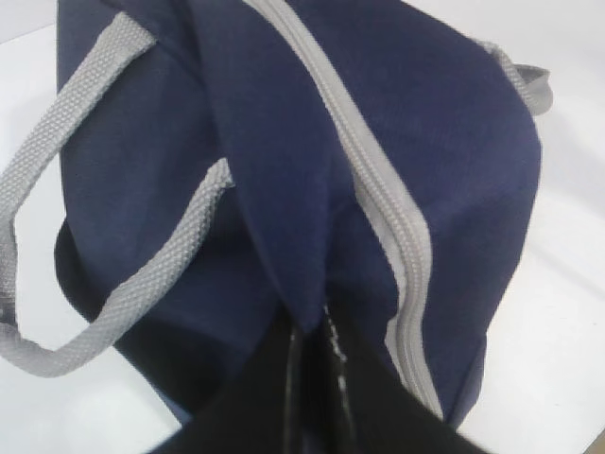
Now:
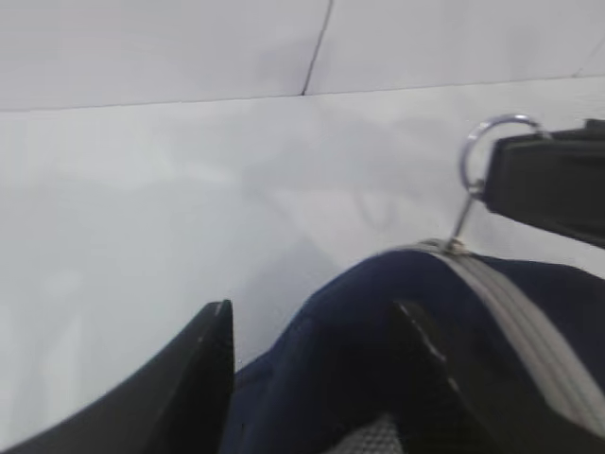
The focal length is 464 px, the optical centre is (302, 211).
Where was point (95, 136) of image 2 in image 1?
out of view
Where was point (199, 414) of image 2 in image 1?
on the gripper
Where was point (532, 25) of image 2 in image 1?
out of view
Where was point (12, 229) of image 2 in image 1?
out of view
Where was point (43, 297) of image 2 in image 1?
out of view
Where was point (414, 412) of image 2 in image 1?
on the gripper
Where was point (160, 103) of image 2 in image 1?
[25, 35]
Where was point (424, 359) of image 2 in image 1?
on the gripper
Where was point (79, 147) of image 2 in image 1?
out of view
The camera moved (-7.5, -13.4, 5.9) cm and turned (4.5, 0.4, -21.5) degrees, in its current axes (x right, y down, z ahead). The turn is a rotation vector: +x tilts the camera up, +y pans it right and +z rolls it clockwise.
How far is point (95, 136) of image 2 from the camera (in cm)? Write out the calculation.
In image 1: out of view, so can't triangulate
Estimated depth ≈ 40.1 cm
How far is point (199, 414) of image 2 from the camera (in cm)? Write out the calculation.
In image 1: it moves with the camera, so can't triangulate
Estimated depth ≈ 8.7 cm
